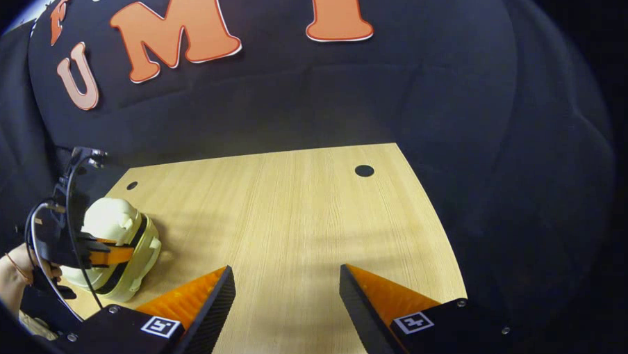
measured depth of the spot at pixel 296,241 - 0.435 m
the spot at pixel 296,113 depth estimate - 0.585 m
depth to the spot at pixel 135,112 - 0.510 m
the spot at pixel 391,39 depth from viewpoint - 0.416 m
the spot at pixel 382,230 or the spot at pixel 300,192 nearer camera - The spot at pixel 382,230
